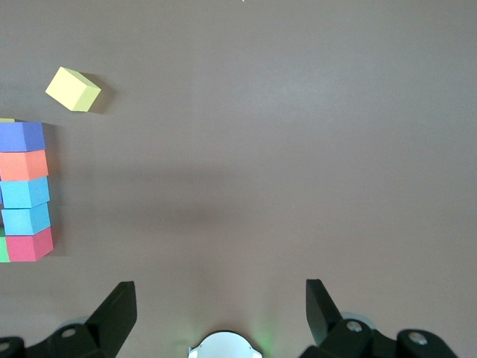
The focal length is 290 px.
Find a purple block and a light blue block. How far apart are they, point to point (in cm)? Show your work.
Purple block: at (19, 136), depth ≈ 58.1 cm
Light blue block: at (20, 221), depth ≈ 61.5 cm
Gap across the image ≈ 18.1 cm
Depth gap = 61.5 − 58.1 = 3.4 cm
Distance = √(gap across the image² + depth gap²) = √(18.1² + 3.4²) = 18.4 cm
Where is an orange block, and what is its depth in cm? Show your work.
Position in the image: (27, 165)
Edge pixels: (22, 152), (24, 179)
Span in the image = √((24 − 22)² + (179 − 152)²) = 27 px
Actual span ≈ 5.8 cm
Distance from the camera = focal length × actual span / span in the image = 290 × 5.8 / 27 = 62.3 cm
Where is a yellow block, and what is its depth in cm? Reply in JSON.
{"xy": [70, 87], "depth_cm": 56.2}
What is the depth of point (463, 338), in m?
0.731
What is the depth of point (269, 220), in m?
0.676
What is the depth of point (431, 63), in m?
0.606
